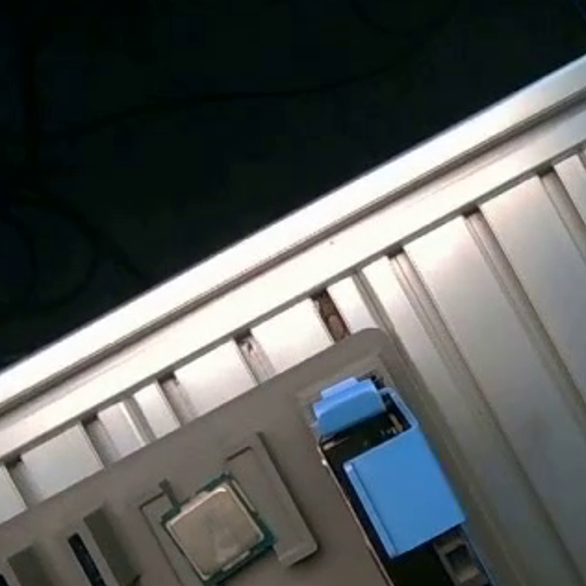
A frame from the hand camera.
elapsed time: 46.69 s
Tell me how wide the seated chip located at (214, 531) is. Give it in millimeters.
35

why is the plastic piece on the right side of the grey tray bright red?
it's blue, not red

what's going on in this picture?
a grey tray holding a square processor chip and a part with blue plastic pieces sits on a ridged silvery metal surface, with a dark area behind it.

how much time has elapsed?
46.69 seconds have elapsed.

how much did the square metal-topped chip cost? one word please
unknown

